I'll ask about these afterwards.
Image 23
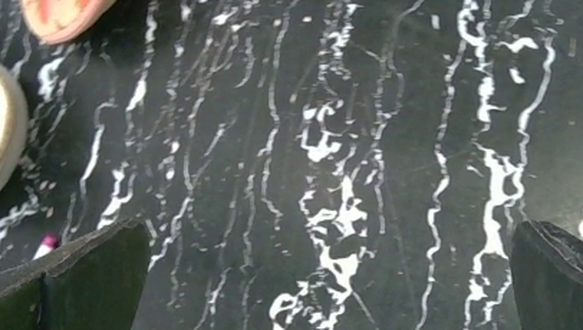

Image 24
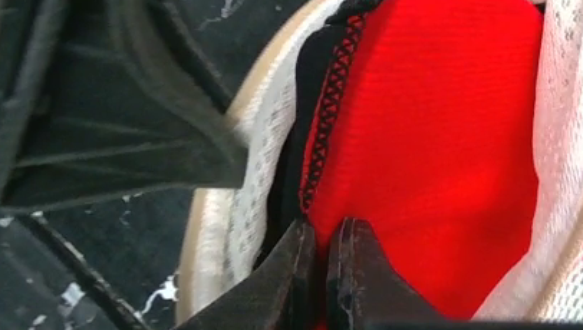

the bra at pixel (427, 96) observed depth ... 0.140m
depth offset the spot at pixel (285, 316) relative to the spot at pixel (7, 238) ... -0.258m
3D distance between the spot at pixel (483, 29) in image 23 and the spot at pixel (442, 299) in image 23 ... 0.171m
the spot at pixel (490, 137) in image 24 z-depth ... 0.147m
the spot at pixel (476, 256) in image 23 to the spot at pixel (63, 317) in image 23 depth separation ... 0.249m
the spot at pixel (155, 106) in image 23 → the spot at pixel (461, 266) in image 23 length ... 0.290m
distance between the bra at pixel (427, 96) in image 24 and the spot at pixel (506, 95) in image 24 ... 0.021m
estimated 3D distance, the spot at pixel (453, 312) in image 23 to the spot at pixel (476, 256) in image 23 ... 0.036m
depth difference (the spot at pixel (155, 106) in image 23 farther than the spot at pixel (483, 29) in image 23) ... 0.145m
